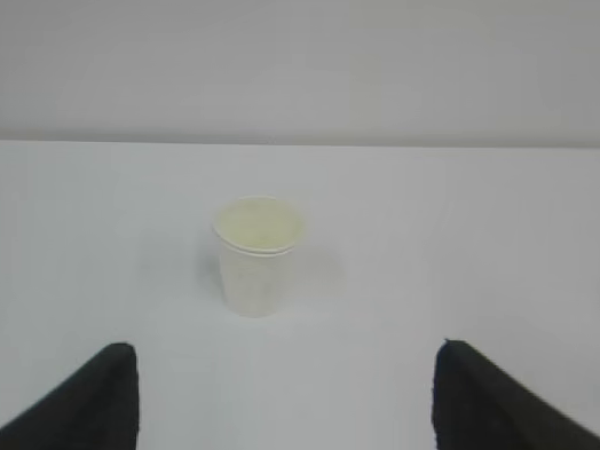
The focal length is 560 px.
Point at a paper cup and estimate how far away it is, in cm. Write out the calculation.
Location: (259, 229)
Edges: (258, 197), (258, 316)
Apparent span = 316 − 197 = 119 px
Physical span ≈ 10.2 cm
Distance = focal length × physical span ÷ apparent span = 560 × 10.2 ÷ 119 = 48.0 cm
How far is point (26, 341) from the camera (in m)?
0.446
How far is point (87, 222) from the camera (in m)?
0.559
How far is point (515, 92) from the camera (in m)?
0.698
